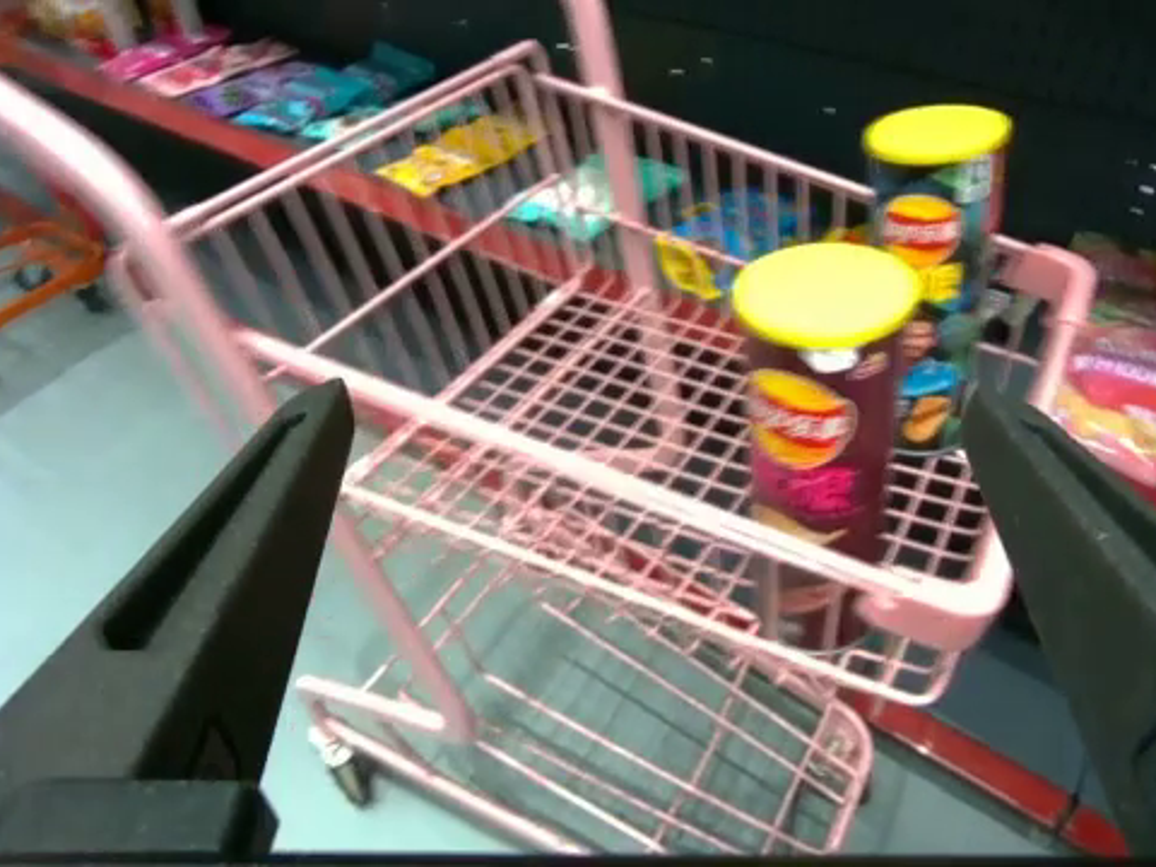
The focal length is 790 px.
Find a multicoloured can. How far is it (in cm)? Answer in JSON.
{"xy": [933, 145], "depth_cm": 40.5}
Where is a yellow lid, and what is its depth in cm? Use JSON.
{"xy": [827, 297], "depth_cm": 29.4}
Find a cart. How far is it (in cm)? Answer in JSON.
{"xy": [586, 697], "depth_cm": 104.5}
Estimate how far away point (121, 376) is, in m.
1.59
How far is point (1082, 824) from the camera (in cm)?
84.7
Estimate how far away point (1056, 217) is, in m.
0.84
